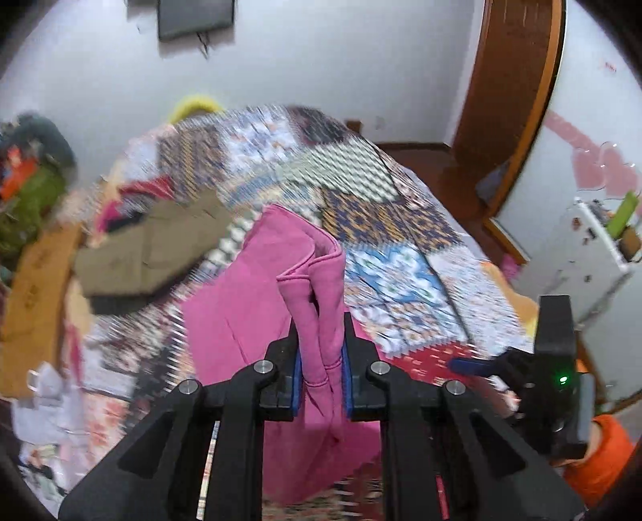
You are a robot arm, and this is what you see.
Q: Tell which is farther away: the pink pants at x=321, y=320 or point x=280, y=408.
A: The pink pants at x=321, y=320.
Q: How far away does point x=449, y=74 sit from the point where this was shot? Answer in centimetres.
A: Around 143.7 centimetres.
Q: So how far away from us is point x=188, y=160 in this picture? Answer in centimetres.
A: Around 54.3 centimetres.
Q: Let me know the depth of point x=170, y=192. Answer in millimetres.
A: Around 512 millimetres.
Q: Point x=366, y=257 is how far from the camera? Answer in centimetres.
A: Around 39.9 centimetres.
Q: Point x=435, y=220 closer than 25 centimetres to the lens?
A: No.
